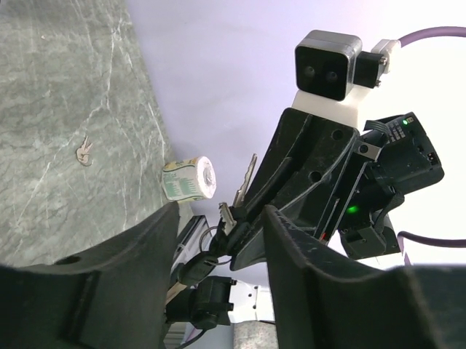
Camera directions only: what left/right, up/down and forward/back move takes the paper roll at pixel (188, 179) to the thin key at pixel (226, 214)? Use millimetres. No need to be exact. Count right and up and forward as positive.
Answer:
[+91, -15, -446]
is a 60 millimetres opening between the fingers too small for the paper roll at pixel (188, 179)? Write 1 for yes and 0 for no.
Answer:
1
